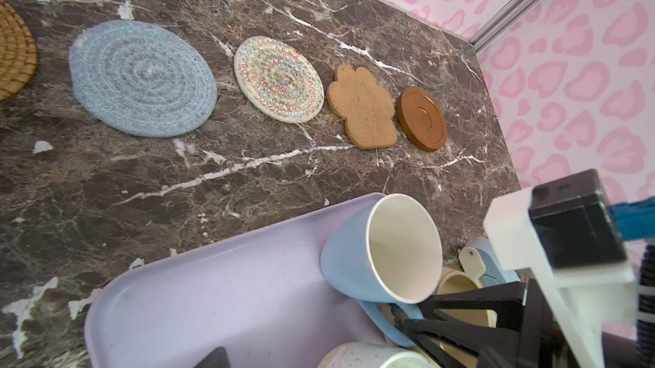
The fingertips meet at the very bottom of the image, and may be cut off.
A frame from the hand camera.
how far in front of the tool tip is the tray near (214, 289), along the approach
I need it in cm.
11 cm

Which direction, left or right, aligns the end effector with the tray near (214, 289)?
left

